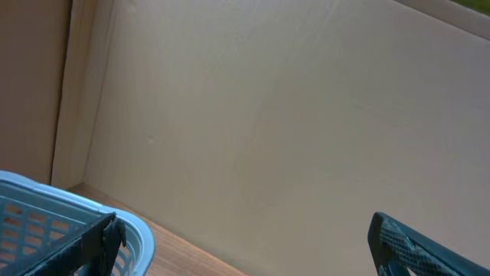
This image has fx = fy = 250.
how far is the blue basket at (43, 211) off the gripper centerline, left or right?
(A) 30.5 cm to the left
(B) 30.5 cm to the right
(A)
Still short of the blue basket at (43, 211) after the jaws advance 50 cm straight ahead?
(A) No
(B) Yes
(A)
